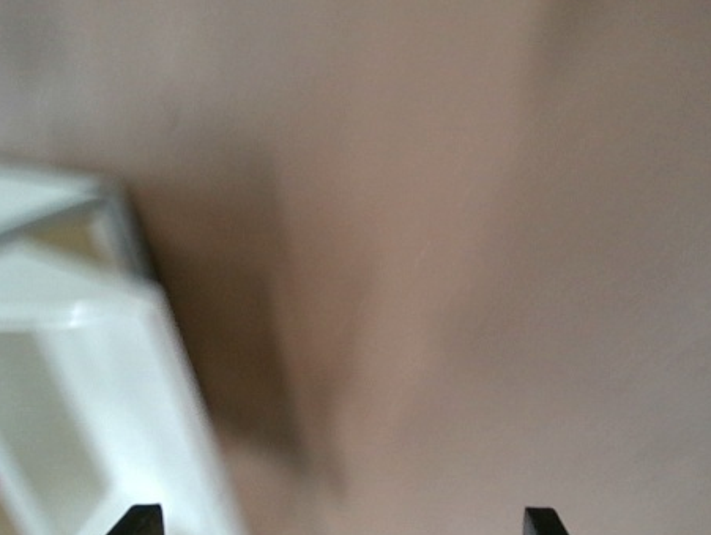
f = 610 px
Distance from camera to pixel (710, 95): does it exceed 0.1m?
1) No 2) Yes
2
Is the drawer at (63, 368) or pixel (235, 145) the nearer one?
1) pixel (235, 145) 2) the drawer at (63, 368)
1
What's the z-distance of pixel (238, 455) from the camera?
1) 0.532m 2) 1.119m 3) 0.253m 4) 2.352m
1
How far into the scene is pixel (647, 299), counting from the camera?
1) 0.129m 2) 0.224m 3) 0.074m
2
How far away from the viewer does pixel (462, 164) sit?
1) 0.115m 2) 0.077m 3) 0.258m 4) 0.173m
3
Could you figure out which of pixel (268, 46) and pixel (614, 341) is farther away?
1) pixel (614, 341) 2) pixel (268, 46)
2
